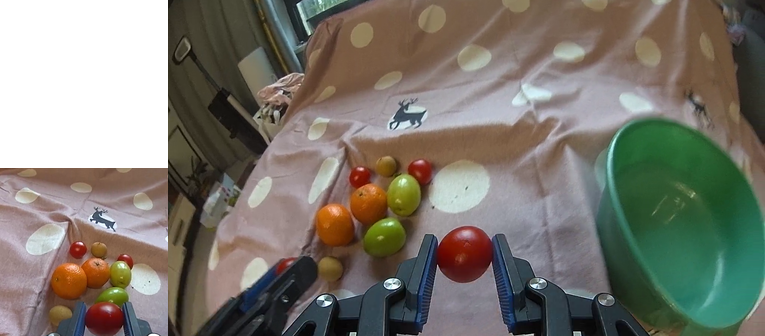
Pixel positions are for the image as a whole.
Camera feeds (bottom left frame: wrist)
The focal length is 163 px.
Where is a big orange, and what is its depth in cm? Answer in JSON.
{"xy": [69, 281], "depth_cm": 18.4}
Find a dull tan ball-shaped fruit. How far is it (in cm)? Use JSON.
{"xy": [99, 249], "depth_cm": 27.0}
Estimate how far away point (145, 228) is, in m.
0.400
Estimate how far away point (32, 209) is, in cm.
30.6
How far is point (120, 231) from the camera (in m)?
0.351
